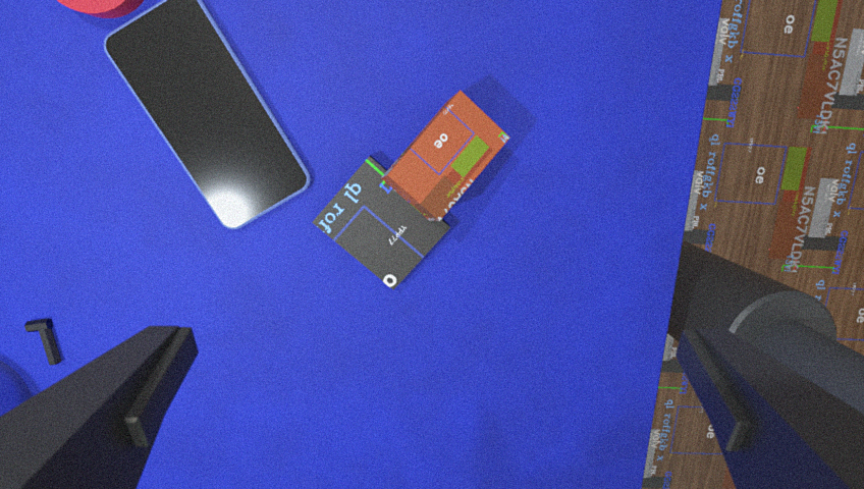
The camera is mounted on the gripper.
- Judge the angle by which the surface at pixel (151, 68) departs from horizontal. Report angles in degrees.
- 0 deg.
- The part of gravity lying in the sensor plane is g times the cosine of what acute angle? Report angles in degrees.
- 77 deg.
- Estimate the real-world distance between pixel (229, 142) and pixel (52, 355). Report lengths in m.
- 0.205 meters.
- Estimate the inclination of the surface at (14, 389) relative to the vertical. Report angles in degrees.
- 8 deg.
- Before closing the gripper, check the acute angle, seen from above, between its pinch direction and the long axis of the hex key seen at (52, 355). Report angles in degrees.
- 82 deg.
